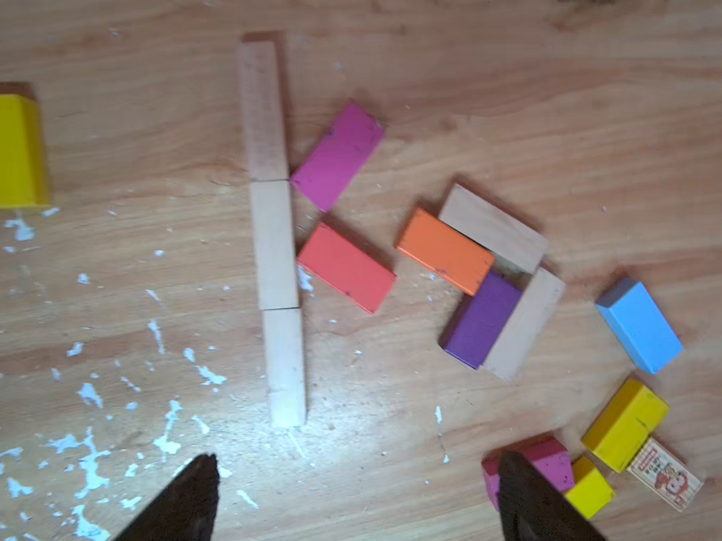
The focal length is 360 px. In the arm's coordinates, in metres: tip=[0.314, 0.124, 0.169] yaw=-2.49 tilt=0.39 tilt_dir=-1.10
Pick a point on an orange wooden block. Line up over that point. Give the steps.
Orange wooden block: at (432, 244)
Going straight down, the gripper lands at: (347, 328)
Gap right in the image ≈ 0.055 m
Gap up in the image ≈ 0.055 m
Image right, in the arm's axes = (cos(yaw), sin(yaw)) = (cos(-2.49), sin(-2.49)) = (-0.795, -0.606)
Image up, in the arm's axes = (-sin(yaw), cos(yaw)) = (0.606, -0.795)
Move = gap right × image right + gap up × image up = 0.055 × (-0.795, -0.606) + 0.055 × (0.606, -0.795) = (-0.010, -0.077) m
Goal = tip + move = (0.314, 0.124) + (-0.010, -0.077) = (0.304, 0.047) m
Length of the move = √((-0.010)² + (-0.077)²) = 0.078 m
Already lined up (within 0.02 m)? 0.078 ≥ 0.02, so no
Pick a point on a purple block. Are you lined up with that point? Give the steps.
Purple block: at (347, 145)
Going straight down, the gripper lands at: (347, 328)
Gap right in the image ≈ 0.000 m
Gap up in the image ≈ 0.112 m
Image right, in the arm's axes = (cos(yaw), sin(yaw)) = (cos(-2.49), sin(-2.49)) = (-0.795, -0.606)
Image up, in the arm's axes = (-sin(yaw), cos(yaw)) = (0.606, -0.795)
Move = gap right × image right + gap up × image up = 0.000 × (-0.795, -0.606) + 0.112 × (0.606, -0.795) = (0.068, -0.089) m
Goal = tip + move = (0.314, 0.124) + (0.068, -0.089) = (0.382, 0.035) m
Length of the move = √(0.068² + (-0.089)²) = 0.112 m
Lined up (within 0.02 m)? 0.112 ≥ 0.02, so no
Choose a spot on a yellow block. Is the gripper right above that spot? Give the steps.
Yellow block: at (0, 116)
Going straight down, the gripper lands at: (347, 328)
Gap right in the image ≈ -0.201 m
Gap up in the image ≈ 0.123 m
Image right, in the arm's axes = (cos(yaw), sin(yaw)) = (cos(-2.49), sin(-2.49)) = (-0.795, -0.606)
Image up, in the arm's axes = (-sin(yaw), cos(yaw)) = (0.606, -0.795)
Move = gap right × image right + gap up × image up = -0.201 × (-0.795, -0.606) + 0.123 × (0.606, -0.795) = (0.234, 0.024) m
Goal = tip + move = (0.314, 0.124) + (0.234, 0.024) = (0.548, 0.148) m
Length of the move = √(0.234² + 0.024²) = 0.235 m
Lined up (within 0.02 m)? 0.235 ≥ 0.02, so no
